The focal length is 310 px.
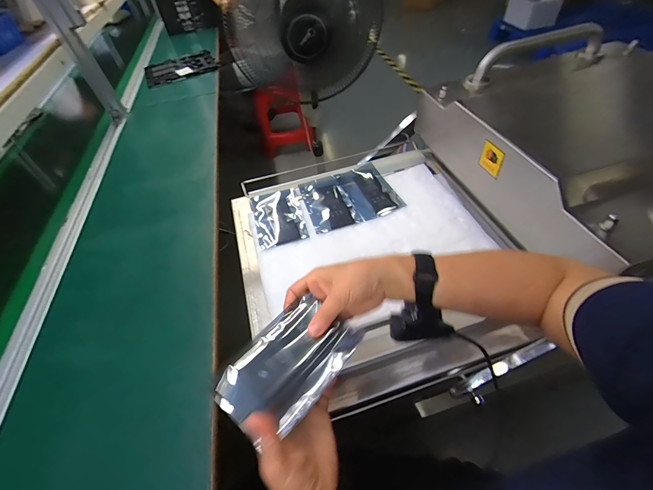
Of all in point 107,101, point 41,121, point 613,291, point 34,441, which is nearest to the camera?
point 613,291

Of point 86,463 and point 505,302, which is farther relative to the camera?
point 86,463

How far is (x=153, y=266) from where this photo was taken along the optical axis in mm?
608

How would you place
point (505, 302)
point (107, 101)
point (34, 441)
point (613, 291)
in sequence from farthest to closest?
point (107, 101)
point (34, 441)
point (505, 302)
point (613, 291)

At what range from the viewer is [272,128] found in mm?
1940

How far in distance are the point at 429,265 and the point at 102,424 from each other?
528 millimetres

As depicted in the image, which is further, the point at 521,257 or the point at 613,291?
the point at 521,257

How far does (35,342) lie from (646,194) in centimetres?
92.8

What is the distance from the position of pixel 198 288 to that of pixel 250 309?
5.66 inches

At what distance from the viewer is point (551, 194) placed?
41.7 cm

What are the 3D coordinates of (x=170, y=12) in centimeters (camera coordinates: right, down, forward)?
(-70.7, -105.4, 141.4)

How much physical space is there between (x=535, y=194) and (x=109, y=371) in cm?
71.0

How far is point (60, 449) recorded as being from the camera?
0.425 metres

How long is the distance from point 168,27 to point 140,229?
4.273 ft

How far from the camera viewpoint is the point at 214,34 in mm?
1471

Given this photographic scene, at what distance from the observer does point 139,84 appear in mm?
1132

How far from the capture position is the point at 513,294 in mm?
345

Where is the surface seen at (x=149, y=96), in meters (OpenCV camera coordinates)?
(-0.615, -0.516, 1.084)

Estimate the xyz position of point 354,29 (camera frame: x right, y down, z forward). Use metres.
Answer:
(0.083, -0.637, 0.921)

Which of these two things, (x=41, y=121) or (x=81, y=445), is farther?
(x=41, y=121)

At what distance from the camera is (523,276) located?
0.341 metres

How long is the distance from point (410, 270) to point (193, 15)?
168.8 cm

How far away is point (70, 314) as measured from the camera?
1.716 feet
